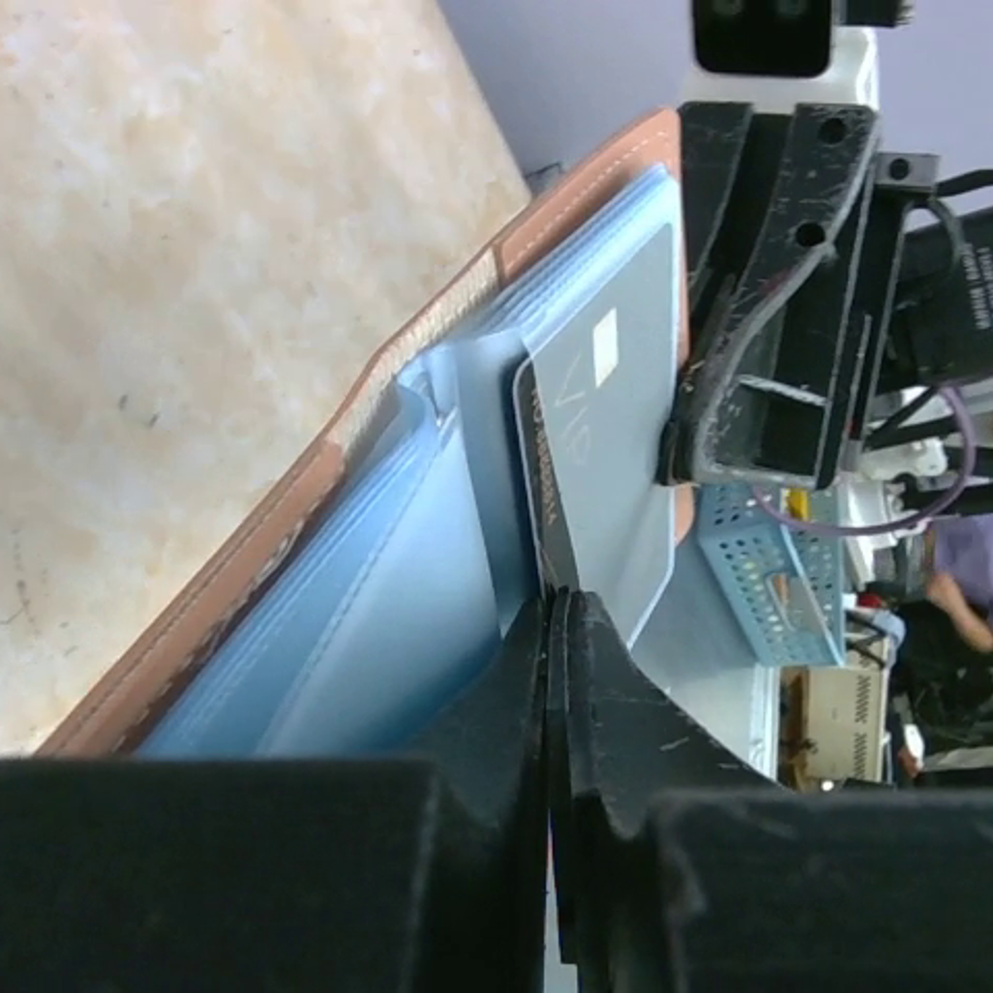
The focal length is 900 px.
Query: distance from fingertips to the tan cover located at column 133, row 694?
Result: Looks like 8 cm.
